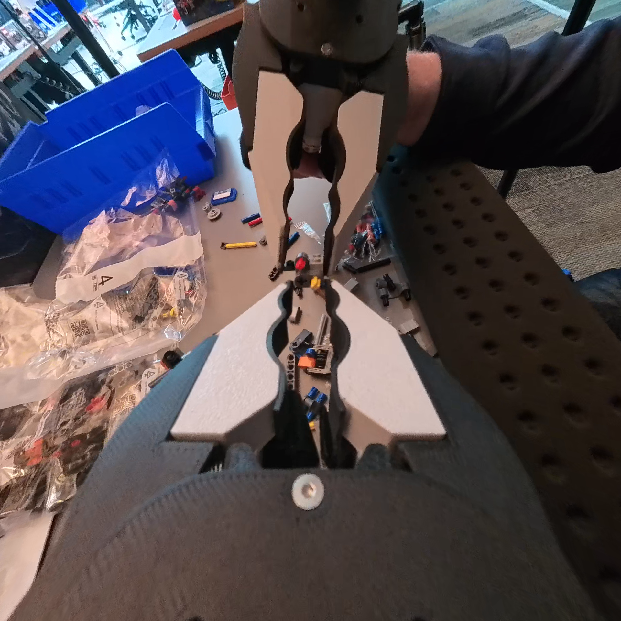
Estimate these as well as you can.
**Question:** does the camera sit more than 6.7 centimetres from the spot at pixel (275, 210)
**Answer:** Yes

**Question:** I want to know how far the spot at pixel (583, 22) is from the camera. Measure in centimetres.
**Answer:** About 39.5 centimetres

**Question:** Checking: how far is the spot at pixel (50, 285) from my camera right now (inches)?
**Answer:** About 14.7 inches

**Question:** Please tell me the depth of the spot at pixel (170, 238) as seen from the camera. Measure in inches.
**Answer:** About 13.0 inches

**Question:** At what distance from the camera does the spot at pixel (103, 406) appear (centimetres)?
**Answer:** About 23.9 centimetres

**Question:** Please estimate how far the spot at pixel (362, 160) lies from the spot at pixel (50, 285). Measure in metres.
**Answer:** About 0.465 metres

